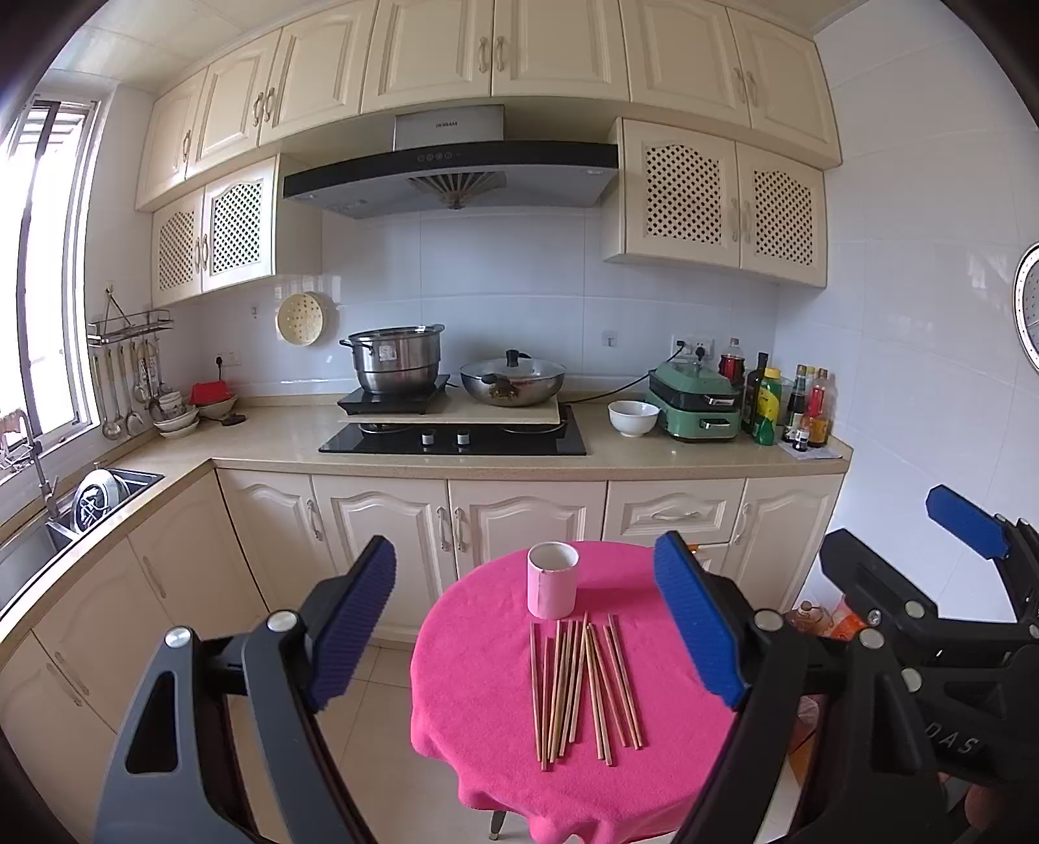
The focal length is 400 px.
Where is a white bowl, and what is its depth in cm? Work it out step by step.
Pixel: (633, 417)
Opposite edges: (609, 419), (657, 419)
Size in pixels = 657 - 609 = 48 px
Real size ≈ 14.3 cm
Depth = focal length * real size / size in pixels = 400 * 14.3 / 48 = 119.2 cm
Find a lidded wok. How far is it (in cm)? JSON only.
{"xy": [512, 380], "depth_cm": 107.1}
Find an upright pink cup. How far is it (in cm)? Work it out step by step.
Pixel: (552, 581)
Opposite edges: (526, 581), (576, 581)
Size in pixels = 576 - 526 = 50 px
Real size ≈ 7.9 cm
Depth = focal length * real size / size in pixels = 400 * 7.9 / 50 = 63.2 cm
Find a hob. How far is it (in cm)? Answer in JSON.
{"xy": [454, 442], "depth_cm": 113.1}
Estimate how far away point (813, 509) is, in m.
1.028
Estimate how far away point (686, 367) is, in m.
1.195
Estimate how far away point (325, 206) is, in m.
1.021
